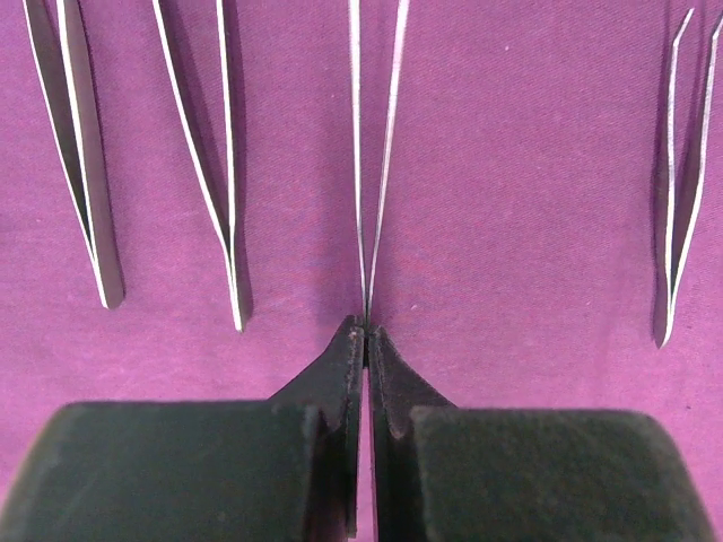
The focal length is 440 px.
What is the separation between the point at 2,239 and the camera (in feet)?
0.475

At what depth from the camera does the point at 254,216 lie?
0.139 m

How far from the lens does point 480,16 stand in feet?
0.381

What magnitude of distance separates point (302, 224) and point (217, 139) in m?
0.035

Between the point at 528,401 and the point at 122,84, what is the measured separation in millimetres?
168

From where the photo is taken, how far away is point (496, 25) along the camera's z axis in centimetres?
11.7

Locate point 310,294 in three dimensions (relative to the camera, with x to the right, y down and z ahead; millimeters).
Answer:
(-20, 6, 148)

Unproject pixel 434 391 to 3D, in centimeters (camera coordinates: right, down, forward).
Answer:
(1.3, 2.3, 8.6)

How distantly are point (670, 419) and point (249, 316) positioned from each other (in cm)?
15.8

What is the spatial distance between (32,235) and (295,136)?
9.5 cm

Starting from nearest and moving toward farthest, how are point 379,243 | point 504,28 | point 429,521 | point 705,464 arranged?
point 429,521, point 504,28, point 379,243, point 705,464

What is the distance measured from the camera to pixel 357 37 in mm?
119

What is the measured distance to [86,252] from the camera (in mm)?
145

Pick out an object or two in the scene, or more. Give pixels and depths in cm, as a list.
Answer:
- cloth [531, 169]: 13.0 cm
- slim forceps [357, 113]: 12.7 cm

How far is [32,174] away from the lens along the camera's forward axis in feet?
0.447

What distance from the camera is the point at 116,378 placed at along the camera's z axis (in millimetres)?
164

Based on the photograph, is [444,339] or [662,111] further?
[444,339]
